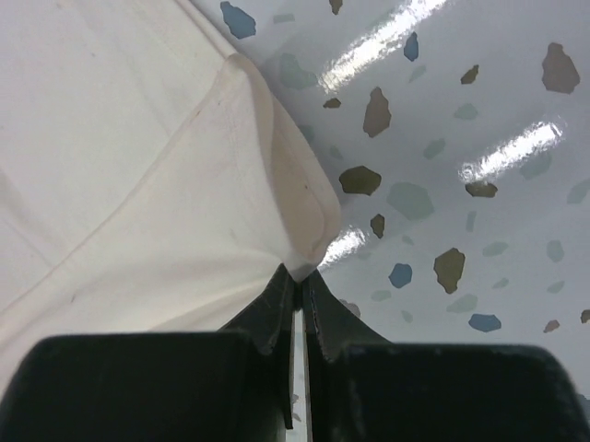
The camera sees the point at (x=498, y=231) at a depth of 175 mm.
From the lens, the point at (x=463, y=58) is about 154 mm away.
From where the picture was taken, the point at (x=496, y=283) is about 185 mm away.
The direct distance between the point at (x=430, y=273) and the point at (x=498, y=231) works out to 40 mm.
Looking through the camera, the point at (x=502, y=123) is about 158 mm away.
The camera depth at the point at (x=261, y=287) is 208 mm.
The range from the camera to the point at (x=430, y=273) is 194 mm.
